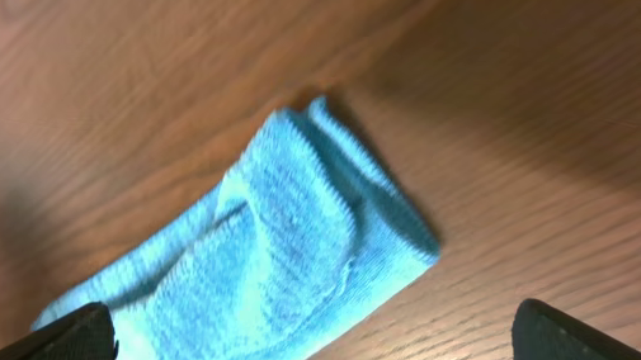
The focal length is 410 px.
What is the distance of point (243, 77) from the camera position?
0.23 metres

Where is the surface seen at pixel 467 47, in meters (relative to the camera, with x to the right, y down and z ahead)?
(0.063, -0.057, 0.178)

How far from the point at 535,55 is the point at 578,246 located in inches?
3.04

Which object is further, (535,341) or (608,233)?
(608,233)

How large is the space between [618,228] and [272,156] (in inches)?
5.47

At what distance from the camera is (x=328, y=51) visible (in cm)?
20.7

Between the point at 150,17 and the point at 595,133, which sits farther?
the point at 150,17

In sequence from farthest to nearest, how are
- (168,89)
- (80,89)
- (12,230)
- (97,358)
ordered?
(12,230) > (80,89) > (168,89) > (97,358)

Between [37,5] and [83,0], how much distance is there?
0.06 metres

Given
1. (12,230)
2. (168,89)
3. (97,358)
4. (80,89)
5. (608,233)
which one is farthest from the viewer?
(12,230)

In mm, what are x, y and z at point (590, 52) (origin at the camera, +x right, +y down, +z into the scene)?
(103, -49, 159)

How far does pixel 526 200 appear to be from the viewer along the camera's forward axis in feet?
0.55

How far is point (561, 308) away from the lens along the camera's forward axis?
6.38 inches

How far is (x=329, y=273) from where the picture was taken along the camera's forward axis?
0.18 m

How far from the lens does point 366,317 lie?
197 millimetres

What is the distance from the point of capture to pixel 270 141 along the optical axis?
0.615 ft

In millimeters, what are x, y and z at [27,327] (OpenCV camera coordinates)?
(-236, 119, 321)

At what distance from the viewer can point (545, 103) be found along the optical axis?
0.543ft

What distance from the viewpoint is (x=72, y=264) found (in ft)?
0.97

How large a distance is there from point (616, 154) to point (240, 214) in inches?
6.12

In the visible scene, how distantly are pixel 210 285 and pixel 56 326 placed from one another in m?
0.13

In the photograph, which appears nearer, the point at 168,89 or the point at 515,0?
the point at 515,0

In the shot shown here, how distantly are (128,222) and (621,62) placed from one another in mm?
275
